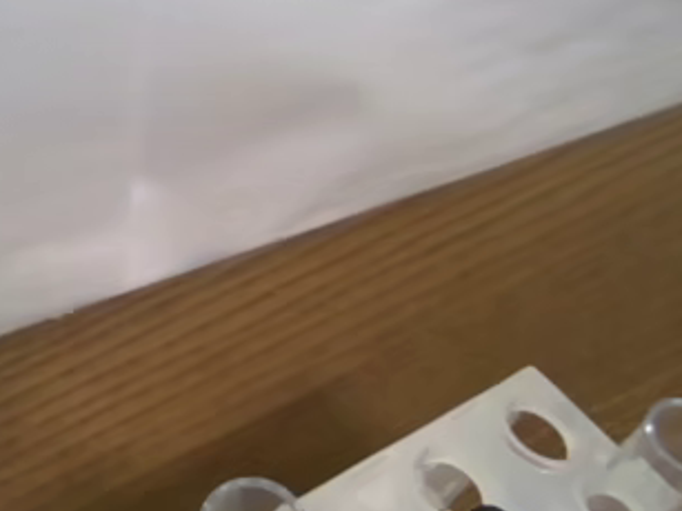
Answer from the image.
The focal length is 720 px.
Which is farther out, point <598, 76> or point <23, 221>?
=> Point <598, 76>
